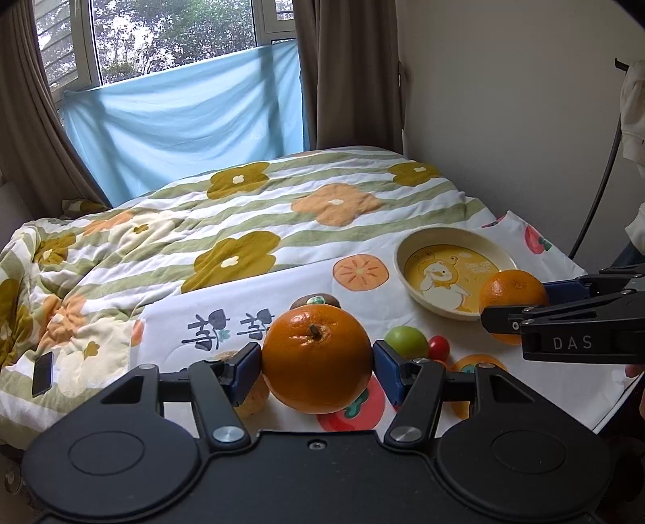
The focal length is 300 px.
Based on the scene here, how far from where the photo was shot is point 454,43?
0.847m

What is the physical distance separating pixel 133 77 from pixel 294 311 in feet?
5.368

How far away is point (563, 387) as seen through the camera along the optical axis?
0.260 m

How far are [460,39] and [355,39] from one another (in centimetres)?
55.0

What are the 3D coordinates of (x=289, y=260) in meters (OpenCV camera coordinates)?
(-0.070, -0.048, 0.748)

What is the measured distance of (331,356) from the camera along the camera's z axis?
5.14 inches

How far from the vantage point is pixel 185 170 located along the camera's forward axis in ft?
4.750

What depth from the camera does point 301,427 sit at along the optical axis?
280mm

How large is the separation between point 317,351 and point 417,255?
0.367m

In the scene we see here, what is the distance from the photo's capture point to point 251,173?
3.910 feet

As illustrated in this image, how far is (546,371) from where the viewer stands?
0.930 ft

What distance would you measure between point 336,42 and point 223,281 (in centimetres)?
124.8

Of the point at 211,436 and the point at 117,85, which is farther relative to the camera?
the point at 117,85

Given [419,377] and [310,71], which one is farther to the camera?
[310,71]

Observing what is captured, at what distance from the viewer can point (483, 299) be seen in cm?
19.3

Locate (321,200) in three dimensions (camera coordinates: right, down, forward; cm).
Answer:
(1.4, -26.9, 99.4)

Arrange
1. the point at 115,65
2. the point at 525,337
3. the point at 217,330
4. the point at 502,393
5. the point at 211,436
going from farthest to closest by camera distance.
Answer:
1. the point at 115,65
2. the point at 217,330
3. the point at 525,337
4. the point at 502,393
5. the point at 211,436
